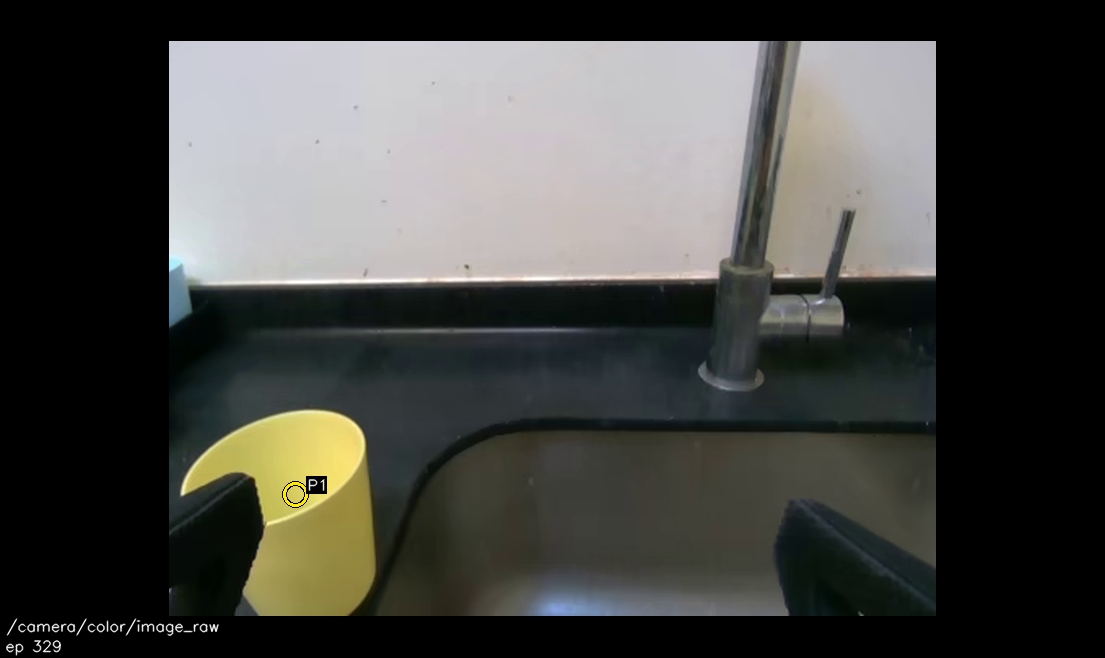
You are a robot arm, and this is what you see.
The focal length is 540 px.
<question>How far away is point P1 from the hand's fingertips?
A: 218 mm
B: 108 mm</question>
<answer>A</answer>
